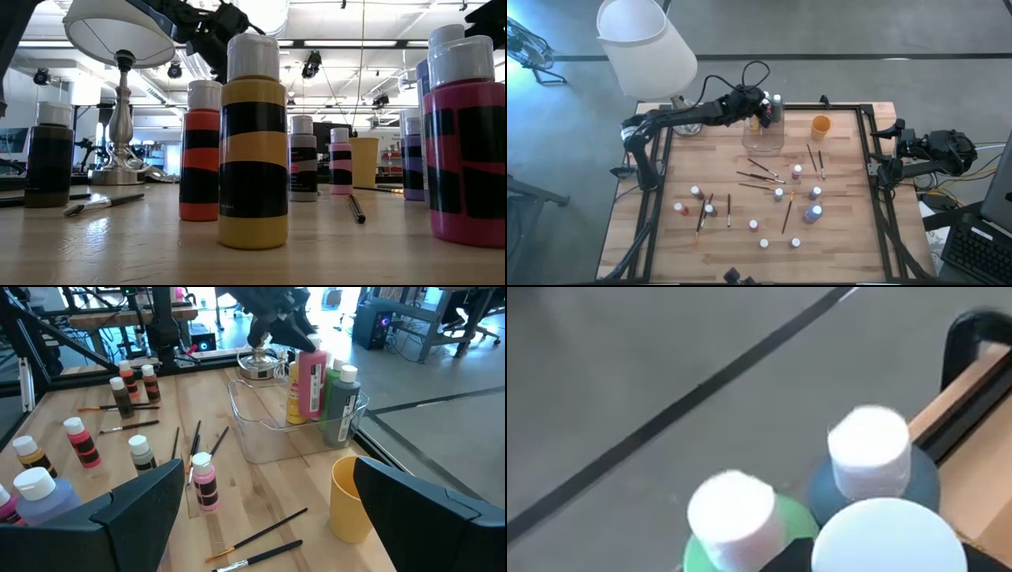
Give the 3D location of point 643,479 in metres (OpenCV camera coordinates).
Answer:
(-0.332, 0.147, 1.560)

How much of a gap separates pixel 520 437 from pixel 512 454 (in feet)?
0.251

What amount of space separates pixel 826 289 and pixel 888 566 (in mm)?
2052

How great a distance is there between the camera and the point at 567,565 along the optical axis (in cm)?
141.1

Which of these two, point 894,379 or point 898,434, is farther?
point 894,379

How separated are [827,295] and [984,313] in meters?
1.669

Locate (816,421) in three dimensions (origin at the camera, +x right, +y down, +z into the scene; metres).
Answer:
(0.178, -0.023, 1.571)

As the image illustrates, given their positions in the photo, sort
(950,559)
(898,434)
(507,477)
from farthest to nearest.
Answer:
(507,477), (898,434), (950,559)

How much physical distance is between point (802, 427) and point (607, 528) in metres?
0.622

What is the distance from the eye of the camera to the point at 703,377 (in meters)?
1.829

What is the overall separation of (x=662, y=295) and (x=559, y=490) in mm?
979

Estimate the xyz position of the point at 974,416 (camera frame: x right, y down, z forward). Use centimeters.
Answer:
(15.6, -1.0, 35.8)

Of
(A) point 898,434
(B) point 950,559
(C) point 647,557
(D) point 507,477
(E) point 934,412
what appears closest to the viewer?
(B) point 950,559

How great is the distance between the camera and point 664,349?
197.3 cm

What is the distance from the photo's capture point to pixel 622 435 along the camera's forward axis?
1709 millimetres

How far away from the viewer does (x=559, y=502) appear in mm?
1566

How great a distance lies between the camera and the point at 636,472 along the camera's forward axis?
158.6 centimetres

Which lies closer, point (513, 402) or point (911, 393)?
point (911, 393)

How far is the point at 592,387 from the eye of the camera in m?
1.906

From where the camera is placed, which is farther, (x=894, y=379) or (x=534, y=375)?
(x=534, y=375)

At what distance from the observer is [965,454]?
353 mm

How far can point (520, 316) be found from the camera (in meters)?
2.319
